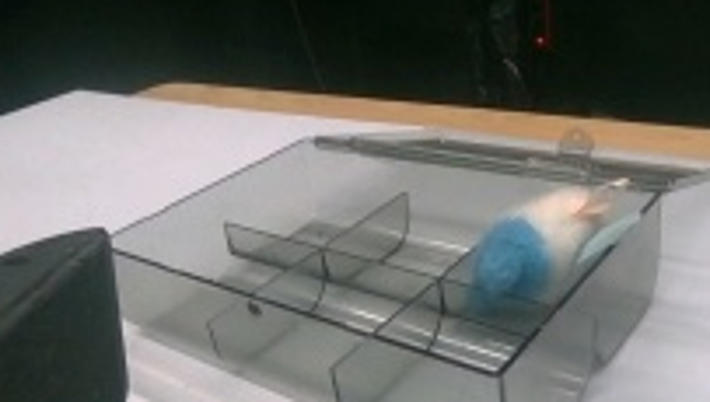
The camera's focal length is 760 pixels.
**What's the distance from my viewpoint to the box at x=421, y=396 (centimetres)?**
21.5 centimetres

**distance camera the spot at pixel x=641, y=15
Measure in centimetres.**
195.6 centimetres

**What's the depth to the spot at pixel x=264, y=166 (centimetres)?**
36.0 centimetres

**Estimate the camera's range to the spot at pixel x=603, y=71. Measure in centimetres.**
209.7 centimetres

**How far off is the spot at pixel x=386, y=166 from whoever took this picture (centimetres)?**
35.3 centimetres

